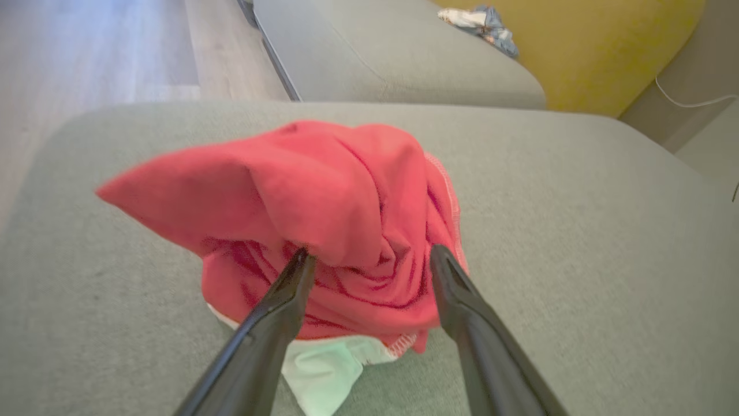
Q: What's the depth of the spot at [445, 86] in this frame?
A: 59.1 cm from the camera.
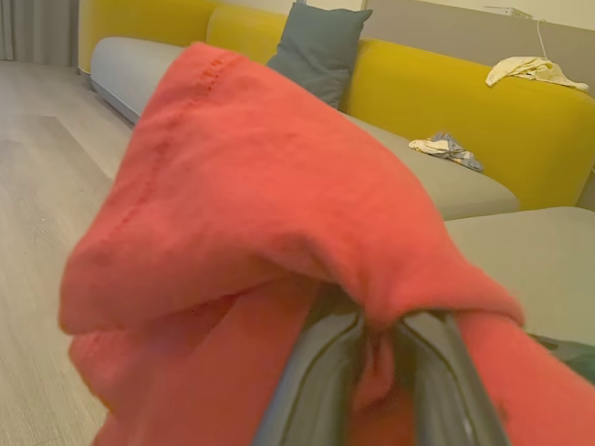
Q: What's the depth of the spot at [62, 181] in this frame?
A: 157.1 cm from the camera.
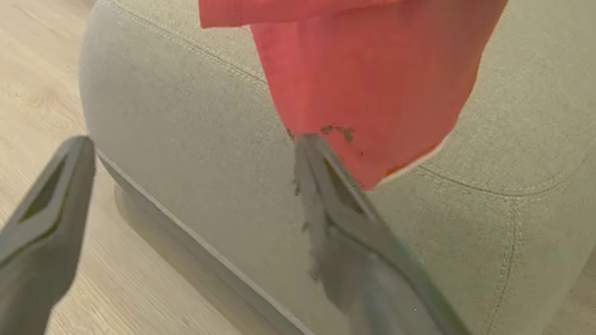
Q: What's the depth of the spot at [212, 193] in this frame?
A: 51.8 cm from the camera.
